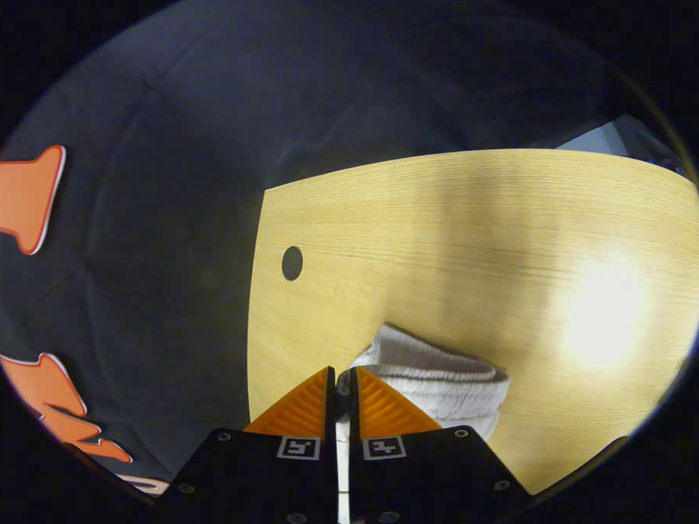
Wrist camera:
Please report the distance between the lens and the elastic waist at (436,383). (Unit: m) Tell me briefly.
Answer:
The elastic waist at (436,383) sits 0.145 m from the camera.
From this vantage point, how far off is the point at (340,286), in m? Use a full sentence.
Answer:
The camera is separated from the point at (340,286) by 0.307 m.
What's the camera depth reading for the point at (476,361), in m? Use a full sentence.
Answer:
Judging by eye, the point at (476,361) is 0.176 m from the camera.
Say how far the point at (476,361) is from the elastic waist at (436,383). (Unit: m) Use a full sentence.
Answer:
Taking depth into account, the point at (476,361) and the elastic waist at (436,383) are 0.058 m apart.
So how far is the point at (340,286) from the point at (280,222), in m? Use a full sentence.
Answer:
The distance of the point at (340,286) from the point at (280,222) is about 0.204 m.
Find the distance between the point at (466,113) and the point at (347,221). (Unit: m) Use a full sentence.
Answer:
The vector from the point at (466,113) to the point at (347,221) has a length of 0.561 m.
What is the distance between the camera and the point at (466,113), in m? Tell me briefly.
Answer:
The point at (466,113) sits 0.511 m from the camera.
